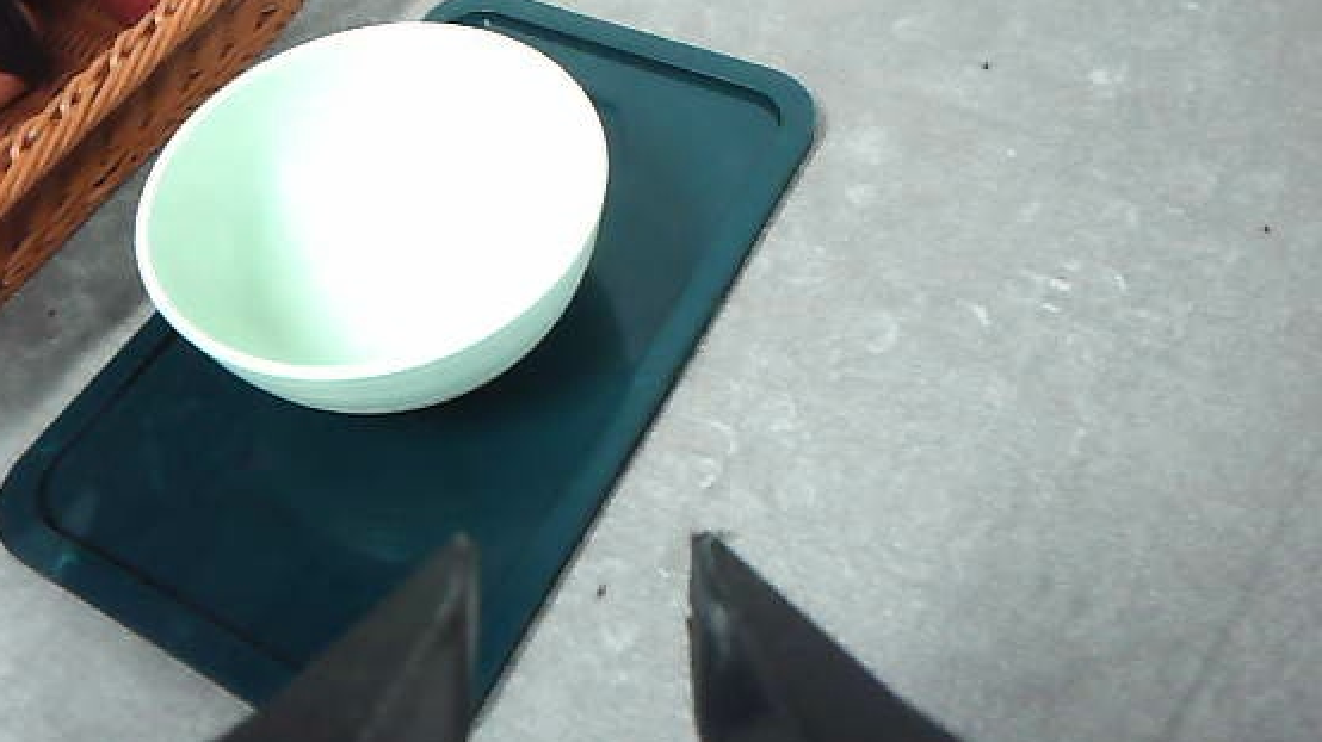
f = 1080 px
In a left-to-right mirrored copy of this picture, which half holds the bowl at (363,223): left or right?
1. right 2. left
1
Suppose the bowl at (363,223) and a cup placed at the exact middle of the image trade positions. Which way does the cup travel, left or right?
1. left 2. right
1
